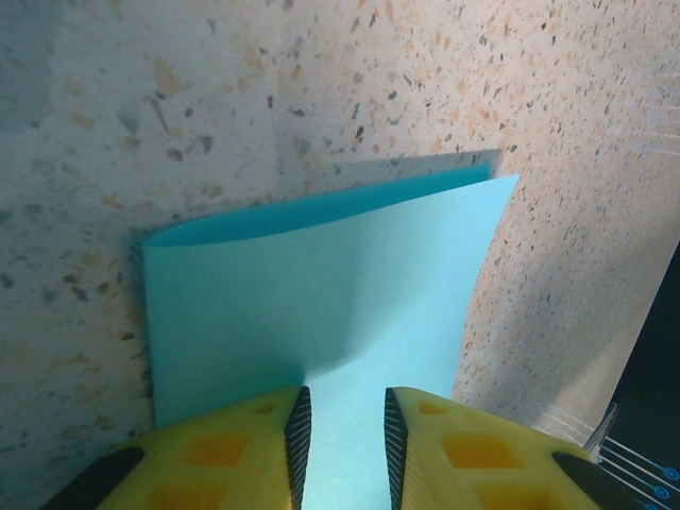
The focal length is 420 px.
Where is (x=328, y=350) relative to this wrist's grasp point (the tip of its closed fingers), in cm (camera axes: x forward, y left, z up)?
(0.1, 0.4, 1.3)

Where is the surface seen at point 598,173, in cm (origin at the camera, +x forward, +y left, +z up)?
(18.4, -11.7, 3.6)

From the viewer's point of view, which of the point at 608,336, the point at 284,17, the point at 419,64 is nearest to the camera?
the point at 284,17

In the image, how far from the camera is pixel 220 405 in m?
0.077

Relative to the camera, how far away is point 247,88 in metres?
0.060

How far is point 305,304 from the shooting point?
0.274 feet

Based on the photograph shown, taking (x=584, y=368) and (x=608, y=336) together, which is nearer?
(x=584, y=368)

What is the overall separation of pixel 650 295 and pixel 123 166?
1.837 feet

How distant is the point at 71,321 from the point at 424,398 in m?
0.062

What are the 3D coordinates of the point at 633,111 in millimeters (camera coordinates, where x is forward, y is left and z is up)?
(189, -136, 66)

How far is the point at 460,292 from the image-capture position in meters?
0.129

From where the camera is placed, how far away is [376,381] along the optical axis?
4.45 inches

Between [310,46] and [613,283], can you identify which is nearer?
[310,46]

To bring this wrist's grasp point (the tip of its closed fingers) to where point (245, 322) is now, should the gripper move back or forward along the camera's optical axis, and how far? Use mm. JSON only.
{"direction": "back", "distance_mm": 18}

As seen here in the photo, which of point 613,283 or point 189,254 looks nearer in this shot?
point 189,254

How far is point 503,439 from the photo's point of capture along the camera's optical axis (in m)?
0.066

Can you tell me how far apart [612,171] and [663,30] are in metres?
0.061

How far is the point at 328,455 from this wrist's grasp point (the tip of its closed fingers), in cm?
2.6

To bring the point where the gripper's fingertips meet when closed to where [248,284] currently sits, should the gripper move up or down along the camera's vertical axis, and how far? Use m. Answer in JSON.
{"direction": "up", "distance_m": 0.029}

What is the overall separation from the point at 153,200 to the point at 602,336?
1.238ft

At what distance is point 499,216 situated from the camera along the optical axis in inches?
5.09

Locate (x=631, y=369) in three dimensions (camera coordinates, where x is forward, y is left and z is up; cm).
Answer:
(59.5, -42.4, -16.7)

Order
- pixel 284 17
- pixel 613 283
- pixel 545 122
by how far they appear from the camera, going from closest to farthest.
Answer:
pixel 284 17 → pixel 545 122 → pixel 613 283

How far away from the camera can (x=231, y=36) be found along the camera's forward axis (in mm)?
56

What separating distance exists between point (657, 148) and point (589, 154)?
4.62 inches

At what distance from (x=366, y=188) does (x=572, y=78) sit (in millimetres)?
96

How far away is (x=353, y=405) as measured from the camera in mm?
109
